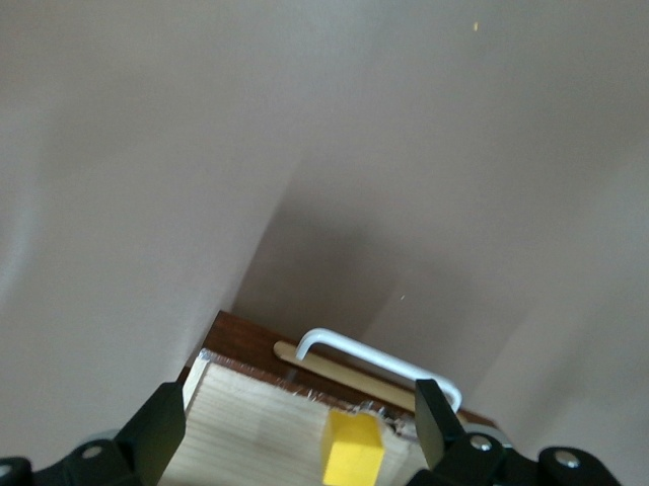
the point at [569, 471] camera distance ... 3.6 inches
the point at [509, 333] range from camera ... 20.7 inches
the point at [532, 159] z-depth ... 17.9 inches
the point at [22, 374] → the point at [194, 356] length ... 9.0 inches
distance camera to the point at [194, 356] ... 20.2 inches
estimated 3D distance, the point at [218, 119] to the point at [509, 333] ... 18.0 inches
